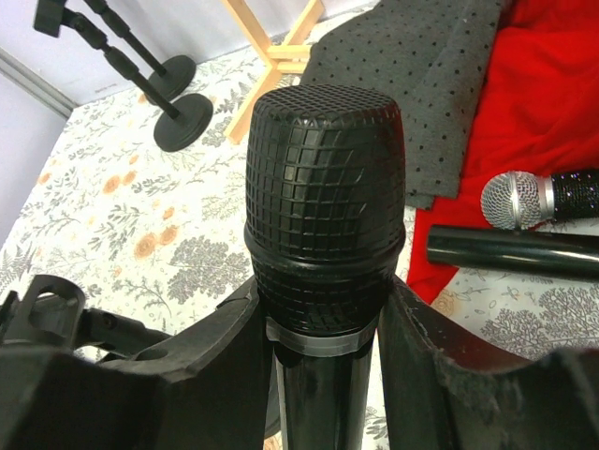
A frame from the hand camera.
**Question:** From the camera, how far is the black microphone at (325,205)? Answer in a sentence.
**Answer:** The black microphone at (325,205) appears at a camera distance of 9.0cm.

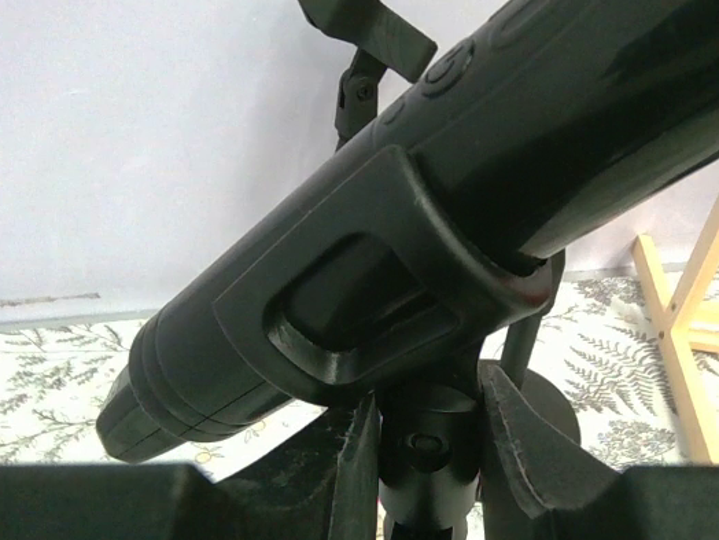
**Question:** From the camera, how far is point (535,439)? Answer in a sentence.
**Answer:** Point (535,439) appears at a camera distance of 9.0cm.

